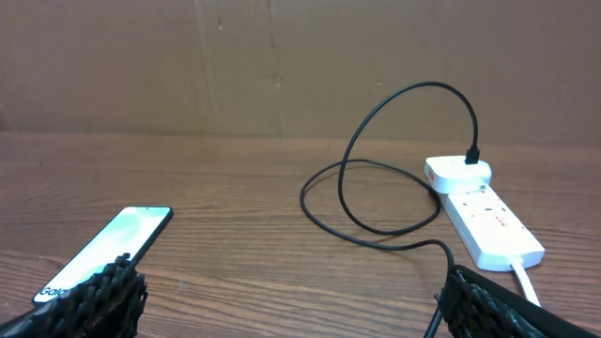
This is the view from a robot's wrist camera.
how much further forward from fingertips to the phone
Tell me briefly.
0.232 m in the pointing direction.
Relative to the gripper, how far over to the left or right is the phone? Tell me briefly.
Something like 0.211 m to the left.
